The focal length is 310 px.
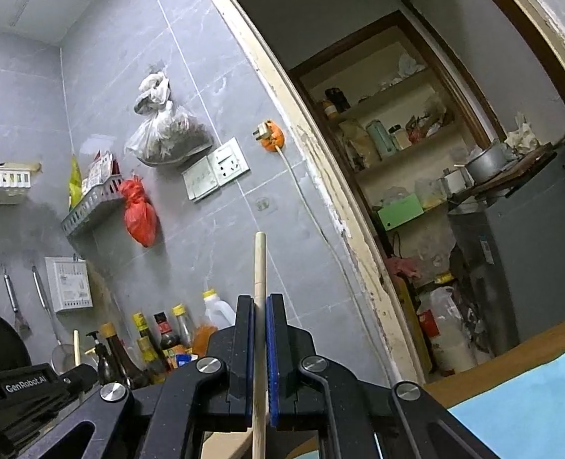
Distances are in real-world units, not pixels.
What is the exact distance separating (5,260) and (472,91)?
2216 mm

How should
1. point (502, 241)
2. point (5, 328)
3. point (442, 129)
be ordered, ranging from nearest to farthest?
point (5, 328) → point (502, 241) → point (442, 129)

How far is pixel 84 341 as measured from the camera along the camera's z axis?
2.335 ft

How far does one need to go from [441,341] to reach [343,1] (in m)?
2.045

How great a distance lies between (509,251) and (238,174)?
2.779 ft

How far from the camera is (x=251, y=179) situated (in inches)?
26.82

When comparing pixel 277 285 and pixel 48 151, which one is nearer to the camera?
pixel 277 285

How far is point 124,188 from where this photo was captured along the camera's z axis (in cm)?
75.3

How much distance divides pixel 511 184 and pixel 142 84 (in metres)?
1.217

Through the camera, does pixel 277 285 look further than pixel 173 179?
No

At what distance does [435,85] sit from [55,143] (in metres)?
2.086

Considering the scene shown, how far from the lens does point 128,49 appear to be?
2.668 feet

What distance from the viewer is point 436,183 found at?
66.73 inches

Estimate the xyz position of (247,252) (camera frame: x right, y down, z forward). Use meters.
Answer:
(-0.079, 0.053, 0.697)

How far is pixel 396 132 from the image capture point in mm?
1780

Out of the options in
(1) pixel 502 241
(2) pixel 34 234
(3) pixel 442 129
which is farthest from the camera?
(3) pixel 442 129

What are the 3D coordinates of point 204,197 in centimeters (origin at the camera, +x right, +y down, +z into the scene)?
(-18.9, -7.8, 72.8)

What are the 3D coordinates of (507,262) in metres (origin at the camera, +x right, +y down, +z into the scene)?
(0.717, 0.105, 0.777)

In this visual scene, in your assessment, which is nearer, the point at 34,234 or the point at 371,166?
the point at 34,234

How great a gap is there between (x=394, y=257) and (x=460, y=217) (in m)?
0.719

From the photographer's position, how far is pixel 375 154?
1817mm

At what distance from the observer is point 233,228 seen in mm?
706

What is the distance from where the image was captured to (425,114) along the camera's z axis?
67.48 inches
